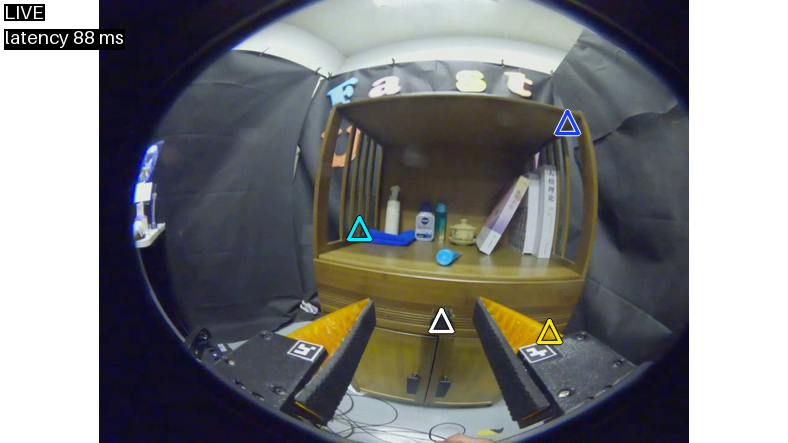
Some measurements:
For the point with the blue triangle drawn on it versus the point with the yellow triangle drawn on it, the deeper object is the point with the blue triangle drawn on it.
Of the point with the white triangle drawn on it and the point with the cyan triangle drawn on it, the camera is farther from the point with the cyan triangle drawn on it.
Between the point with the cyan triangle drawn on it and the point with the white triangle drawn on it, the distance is 38.5 centimeters.
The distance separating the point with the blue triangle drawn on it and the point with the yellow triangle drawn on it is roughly 48.4 centimeters.
